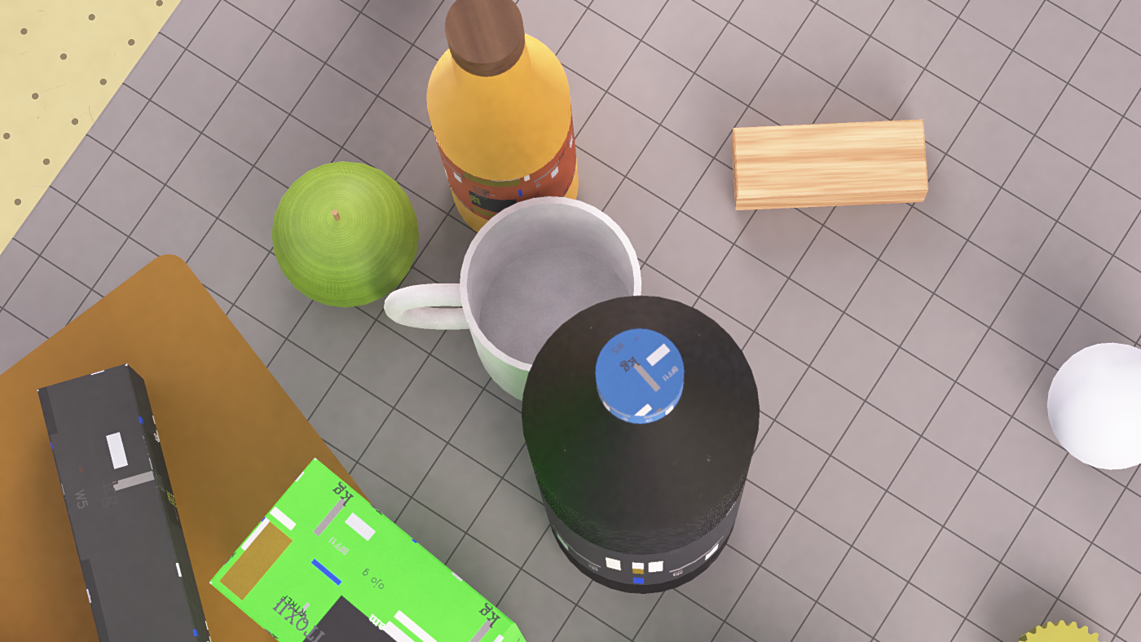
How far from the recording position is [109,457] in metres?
1.129

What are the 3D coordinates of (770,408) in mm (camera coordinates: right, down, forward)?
(92, 40, 1167)

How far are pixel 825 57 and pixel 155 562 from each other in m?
0.392

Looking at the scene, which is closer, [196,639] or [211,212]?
[196,639]

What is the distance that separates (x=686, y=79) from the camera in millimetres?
1201

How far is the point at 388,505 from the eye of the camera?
1.163 metres

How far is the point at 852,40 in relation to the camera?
120.2 centimetres

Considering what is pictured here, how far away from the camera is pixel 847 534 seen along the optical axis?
3.785 ft

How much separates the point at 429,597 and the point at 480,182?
0.193 m

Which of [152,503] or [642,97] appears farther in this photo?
[642,97]

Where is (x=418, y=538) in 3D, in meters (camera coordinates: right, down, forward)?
(-0.070, 0.100, 1.159)

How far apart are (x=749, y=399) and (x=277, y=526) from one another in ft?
0.659

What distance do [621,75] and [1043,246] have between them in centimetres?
21.4

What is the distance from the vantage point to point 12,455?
117.2 cm

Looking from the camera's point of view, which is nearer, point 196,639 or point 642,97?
point 196,639

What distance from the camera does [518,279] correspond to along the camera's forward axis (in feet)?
3.867

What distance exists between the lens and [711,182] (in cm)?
119.0
